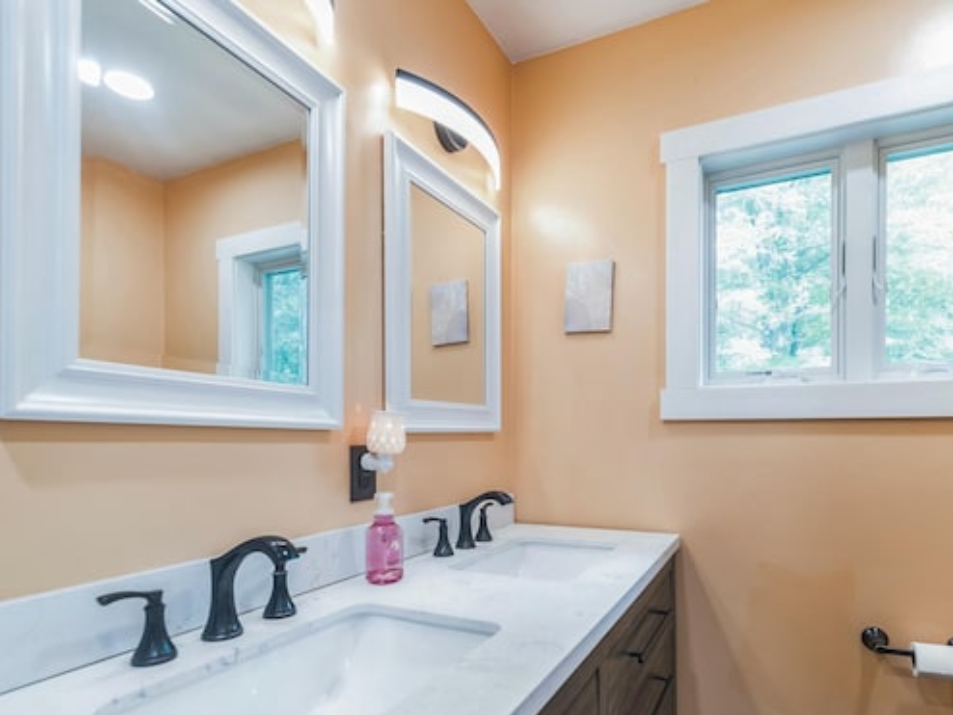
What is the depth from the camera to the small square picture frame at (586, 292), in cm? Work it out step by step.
Edges: (589, 260), (589, 333)
True size across the line of sight ≈ 23.8 cm
Apparent size = 333 − 260 = 73 px
Focal length ≈ 530 px
Depth = focal length × true size / apparent size = 530 × 23.8 / 73 = 172.8 cm
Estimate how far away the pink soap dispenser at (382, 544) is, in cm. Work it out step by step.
Edges: (384, 491), (384, 585)
True size across the line of sight ≈ 19.1 cm
Apparent size = 585 − 491 = 94 px
Depth = focal length × true size / apparent size = 530 × 19.1 / 94 = 107.7 cm
